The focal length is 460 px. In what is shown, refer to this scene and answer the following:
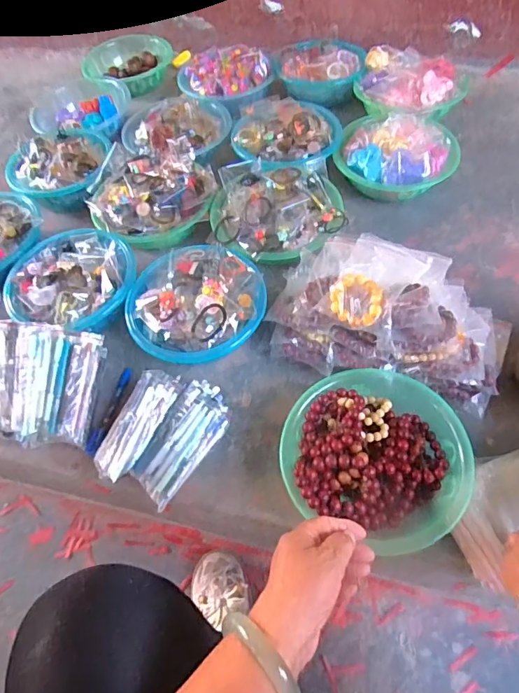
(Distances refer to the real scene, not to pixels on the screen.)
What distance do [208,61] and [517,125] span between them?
2.406 ft

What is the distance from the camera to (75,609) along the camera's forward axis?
347mm

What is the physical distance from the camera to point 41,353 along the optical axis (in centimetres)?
66.6

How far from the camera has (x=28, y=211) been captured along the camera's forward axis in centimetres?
89.8

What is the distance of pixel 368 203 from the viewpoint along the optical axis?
94.2 cm

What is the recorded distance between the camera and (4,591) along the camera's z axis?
76.9 cm

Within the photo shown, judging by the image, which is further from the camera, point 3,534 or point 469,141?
point 469,141

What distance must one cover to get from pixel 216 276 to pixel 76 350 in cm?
24.9

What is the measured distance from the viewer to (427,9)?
1.12 m

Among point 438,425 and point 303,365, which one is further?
point 303,365

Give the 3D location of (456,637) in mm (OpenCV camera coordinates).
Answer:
(298, 439, 701)

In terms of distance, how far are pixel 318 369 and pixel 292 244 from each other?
233mm

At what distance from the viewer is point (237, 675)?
302mm

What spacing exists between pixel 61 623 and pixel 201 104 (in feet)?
3.42

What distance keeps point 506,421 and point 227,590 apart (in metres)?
0.48

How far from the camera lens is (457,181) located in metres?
0.96

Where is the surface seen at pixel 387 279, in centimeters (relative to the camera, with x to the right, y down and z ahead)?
(19.3, -10.1, 70.0)

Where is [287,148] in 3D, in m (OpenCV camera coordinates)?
(0.056, -0.393, 0.922)

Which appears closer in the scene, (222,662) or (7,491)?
(222,662)

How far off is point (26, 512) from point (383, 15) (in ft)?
4.51

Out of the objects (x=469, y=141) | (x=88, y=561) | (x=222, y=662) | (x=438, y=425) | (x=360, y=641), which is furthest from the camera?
(x=469, y=141)

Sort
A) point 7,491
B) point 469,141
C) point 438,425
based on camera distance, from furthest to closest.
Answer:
point 469,141 → point 7,491 → point 438,425

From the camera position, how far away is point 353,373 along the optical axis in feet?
2.19
